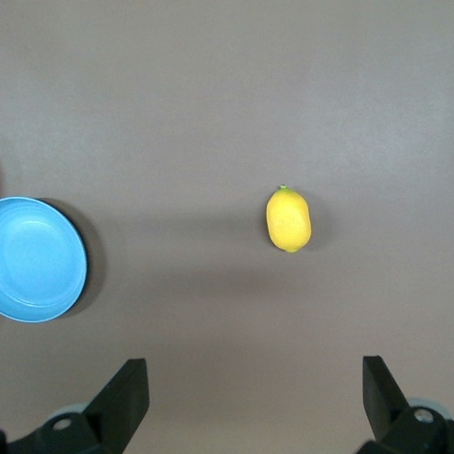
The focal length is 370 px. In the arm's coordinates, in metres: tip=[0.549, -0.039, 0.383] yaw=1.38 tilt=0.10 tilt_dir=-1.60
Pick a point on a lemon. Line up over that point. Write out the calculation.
Lemon: pixel (288, 212)
Where the gripper would land: (294, 241)
Offset right in the picture ≈ -0.008 m
Offset up in the picture ≈ 0.038 m
Picture right, in the arm's axes = (cos(yaw), sin(yaw)) = (cos(1.38), sin(1.38)) = (0.190, 0.982)
Picture up, in the arm's axes = (-sin(yaw), cos(yaw)) = (-0.982, 0.190)
Move = offset right × picture right + offset up × picture up = -0.008 × (0.190, 0.982) + 0.038 × (-0.982, 0.190) = (-0.039, -0.001) m
New position = tip + move = (0.549, -0.039) + (-0.039, -0.001) = (0.510, -0.040) m
Distance to move = √((-0.039)² + (-0.001)²) = 0.039 m
Lined up before moving (within 0.02 m)? 0.039 ≥ 0.02, so no
